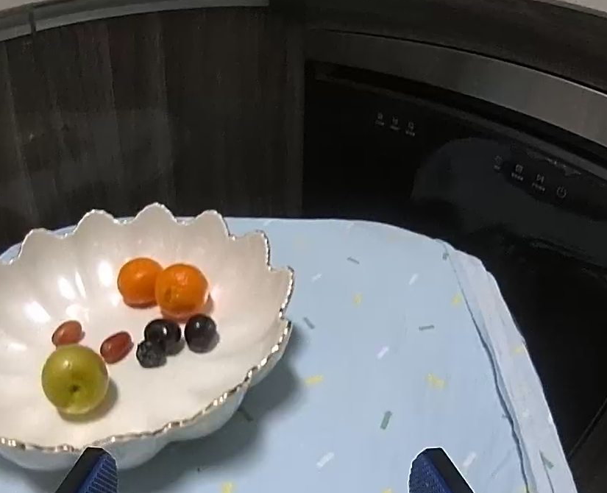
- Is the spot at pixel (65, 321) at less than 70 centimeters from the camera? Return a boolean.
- True
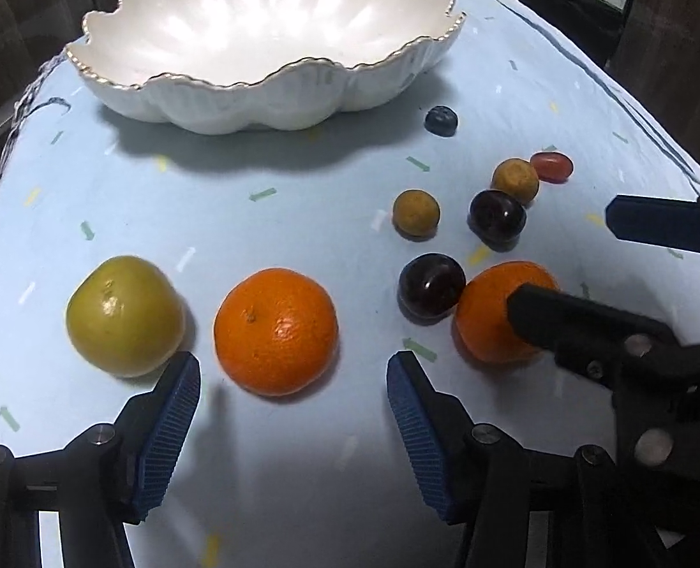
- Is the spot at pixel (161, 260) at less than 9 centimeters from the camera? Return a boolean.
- False
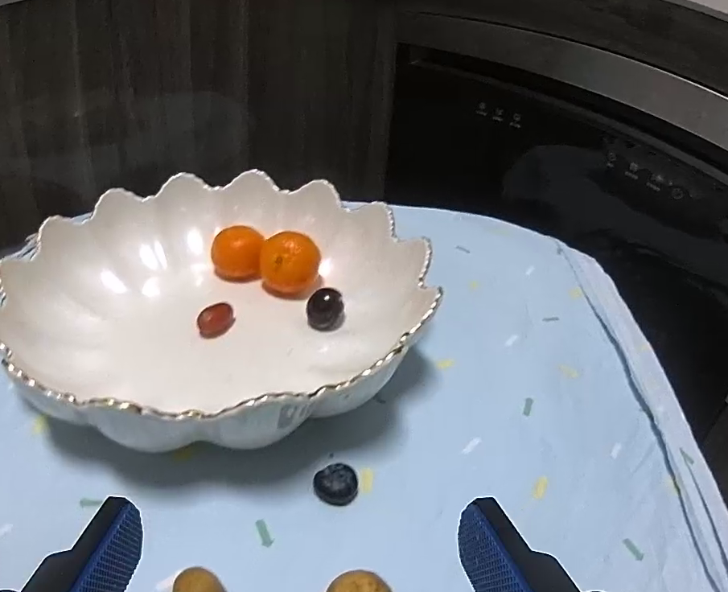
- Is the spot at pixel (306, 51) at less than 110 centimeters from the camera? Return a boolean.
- True
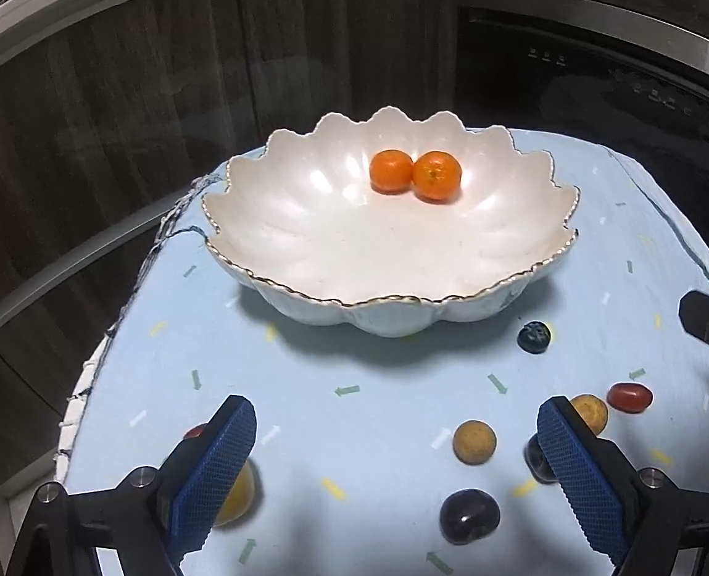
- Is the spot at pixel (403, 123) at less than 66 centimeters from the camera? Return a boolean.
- True
